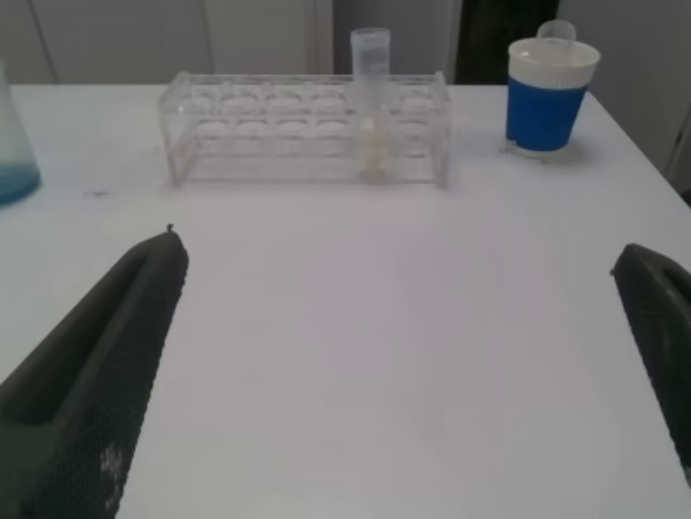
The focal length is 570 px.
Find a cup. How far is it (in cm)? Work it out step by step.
Location: (552, 61)
Opposite edges: (517, 151), (566, 23)
Size in the image = √((566 - 517)² + (151 - 23)²) = 137 px
Actual size ≈ 11.8 cm
Depth = focal length · actual size / size in the image = 570 · 11.8 / 137 = 49.1 cm
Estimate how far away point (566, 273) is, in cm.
39.4
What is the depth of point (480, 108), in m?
0.621
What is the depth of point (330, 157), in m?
0.498
